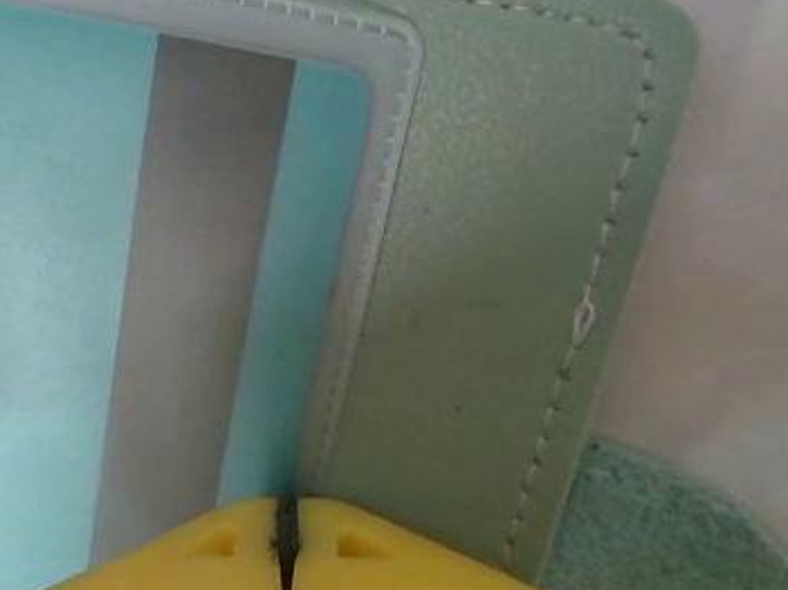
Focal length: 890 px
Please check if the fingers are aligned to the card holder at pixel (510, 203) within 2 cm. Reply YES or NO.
NO
